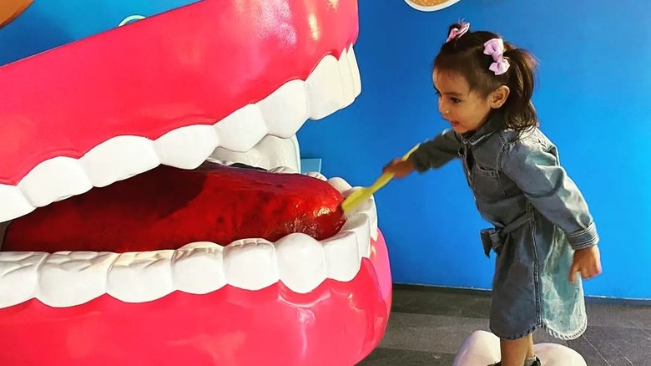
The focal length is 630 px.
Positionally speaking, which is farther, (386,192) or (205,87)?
(386,192)

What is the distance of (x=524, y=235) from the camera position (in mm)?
1180

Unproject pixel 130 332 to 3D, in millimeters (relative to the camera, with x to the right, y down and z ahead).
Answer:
(-194, 149, 622)

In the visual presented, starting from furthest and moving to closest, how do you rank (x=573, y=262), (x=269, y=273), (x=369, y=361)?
(x=369, y=361) → (x=573, y=262) → (x=269, y=273)

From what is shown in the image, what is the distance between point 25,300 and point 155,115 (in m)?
0.24

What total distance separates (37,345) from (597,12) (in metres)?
1.67

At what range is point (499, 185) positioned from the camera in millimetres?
1179

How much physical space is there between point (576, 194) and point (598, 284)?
1.08 metres

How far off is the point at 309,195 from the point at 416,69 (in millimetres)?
1188

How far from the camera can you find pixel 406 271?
2137 millimetres

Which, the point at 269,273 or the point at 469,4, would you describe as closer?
the point at 269,273

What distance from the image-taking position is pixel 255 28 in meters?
0.57

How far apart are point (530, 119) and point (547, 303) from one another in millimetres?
350

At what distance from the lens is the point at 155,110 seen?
55cm

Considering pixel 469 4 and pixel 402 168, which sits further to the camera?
pixel 469 4

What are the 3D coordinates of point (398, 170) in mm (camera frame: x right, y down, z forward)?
(148, -25, 1268)

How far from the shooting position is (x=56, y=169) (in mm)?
558

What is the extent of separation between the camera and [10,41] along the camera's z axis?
2.78 feet

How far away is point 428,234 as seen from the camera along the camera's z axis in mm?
2059

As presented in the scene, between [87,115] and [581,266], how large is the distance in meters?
0.86

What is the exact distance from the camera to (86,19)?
89 centimetres

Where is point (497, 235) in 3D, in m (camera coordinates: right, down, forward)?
(0.34, 0.10, 1.24)

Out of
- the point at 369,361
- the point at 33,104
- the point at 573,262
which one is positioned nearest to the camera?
the point at 33,104
